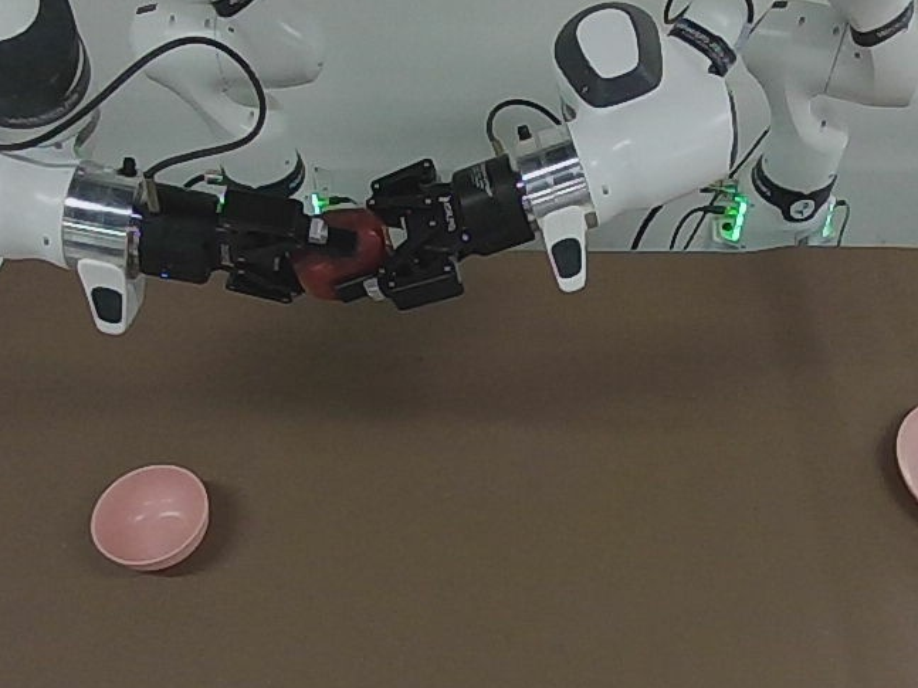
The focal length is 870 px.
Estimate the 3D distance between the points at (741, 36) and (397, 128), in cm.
113.8
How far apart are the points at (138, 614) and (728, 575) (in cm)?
63.3
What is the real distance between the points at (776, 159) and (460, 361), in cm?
56.3
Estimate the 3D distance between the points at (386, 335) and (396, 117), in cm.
83.2
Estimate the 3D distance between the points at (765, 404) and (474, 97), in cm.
99.9
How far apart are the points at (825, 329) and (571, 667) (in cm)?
57.9
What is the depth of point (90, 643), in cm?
89.9
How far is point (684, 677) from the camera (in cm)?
88.4
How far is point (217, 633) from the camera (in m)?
0.904
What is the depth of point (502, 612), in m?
0.923
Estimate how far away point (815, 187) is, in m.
1.282
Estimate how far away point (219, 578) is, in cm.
94.2
